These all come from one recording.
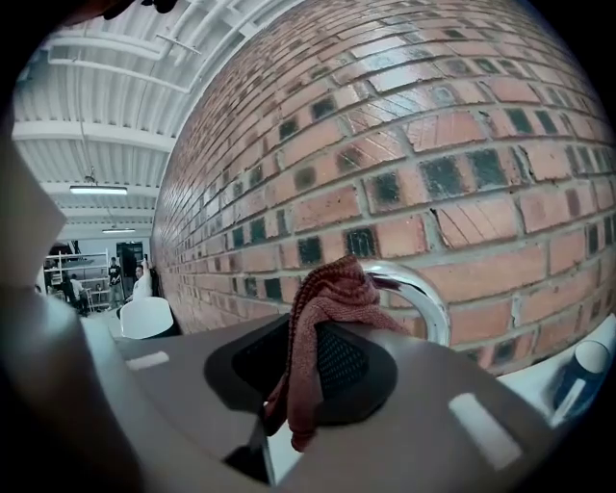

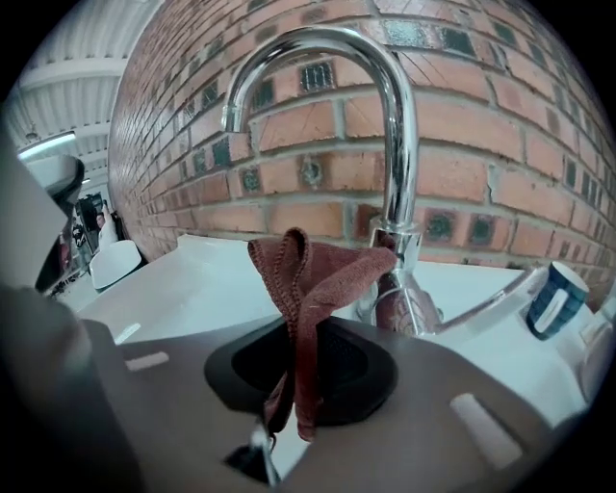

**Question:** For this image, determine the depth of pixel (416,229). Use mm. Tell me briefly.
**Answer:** Its depth is about 94 mm.

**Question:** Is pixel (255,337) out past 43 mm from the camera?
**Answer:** Yes.

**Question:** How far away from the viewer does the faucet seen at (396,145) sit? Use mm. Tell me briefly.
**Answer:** Its depth is about 73 mm.

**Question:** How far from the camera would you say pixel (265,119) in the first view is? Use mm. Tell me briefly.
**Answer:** I'd estimate 272 mm.

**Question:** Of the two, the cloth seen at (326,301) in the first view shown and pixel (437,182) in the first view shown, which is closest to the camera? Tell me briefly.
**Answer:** It looks like the cloth seen at (326,301) in the first view shown is nearer.

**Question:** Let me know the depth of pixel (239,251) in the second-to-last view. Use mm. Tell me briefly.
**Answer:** 332 mm from the camera.

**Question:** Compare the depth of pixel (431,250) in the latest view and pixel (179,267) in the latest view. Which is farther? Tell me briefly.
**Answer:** Pixel (179,267) in the latest view, I'd say.

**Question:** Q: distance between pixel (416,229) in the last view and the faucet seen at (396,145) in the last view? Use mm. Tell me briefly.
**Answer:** Estimated: 61 mm.

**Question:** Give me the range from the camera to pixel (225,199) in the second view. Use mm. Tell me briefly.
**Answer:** About 247 mm from the camera.

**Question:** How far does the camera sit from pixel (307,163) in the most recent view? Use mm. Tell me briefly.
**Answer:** Approximately 169 mm.

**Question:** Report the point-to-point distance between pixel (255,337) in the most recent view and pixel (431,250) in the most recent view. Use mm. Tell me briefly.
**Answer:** Just about 210 mm.

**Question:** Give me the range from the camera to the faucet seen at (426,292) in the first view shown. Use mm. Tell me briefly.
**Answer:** 82 mm.

